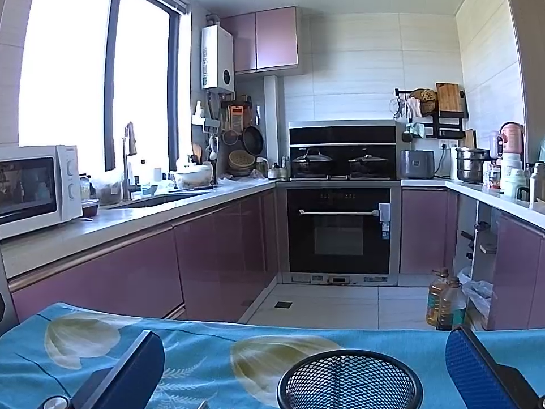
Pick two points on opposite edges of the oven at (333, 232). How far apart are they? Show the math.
Physical span ~ 84.2 cm
Opposite edges: (284, 232), (399, 232)
Span in the image = 399 - 284 = 115 px
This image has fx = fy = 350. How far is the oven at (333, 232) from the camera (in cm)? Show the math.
Distance = focal length * physical span / span in the image = 350 * 84.2 / 115 = 256.3 cm
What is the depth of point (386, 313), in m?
2.097
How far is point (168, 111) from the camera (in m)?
2.301
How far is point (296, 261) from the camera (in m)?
2.626
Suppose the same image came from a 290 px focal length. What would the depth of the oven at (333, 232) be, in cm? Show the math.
Distance = focal length * physical span / span in the image = 290 * 84.2 / 115 = 212.3 cm
